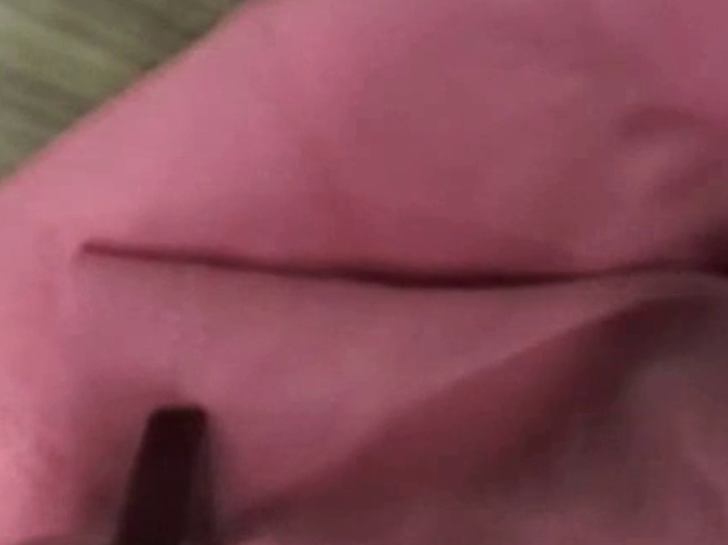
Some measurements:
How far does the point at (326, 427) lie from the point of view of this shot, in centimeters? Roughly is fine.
16
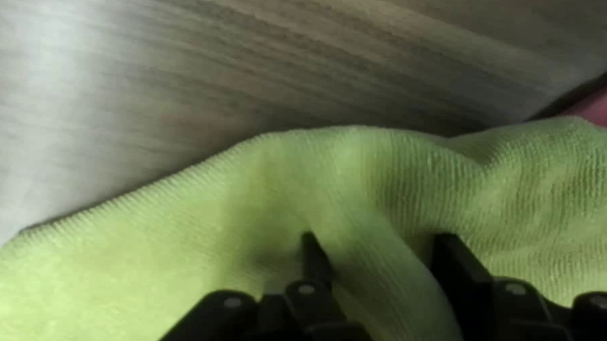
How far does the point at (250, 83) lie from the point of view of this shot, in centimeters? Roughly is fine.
18
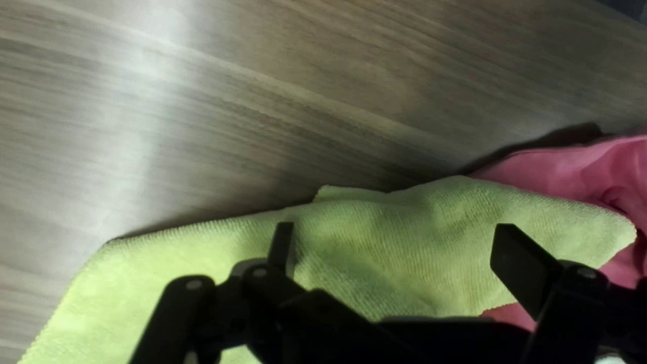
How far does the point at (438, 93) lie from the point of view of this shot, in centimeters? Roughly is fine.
22
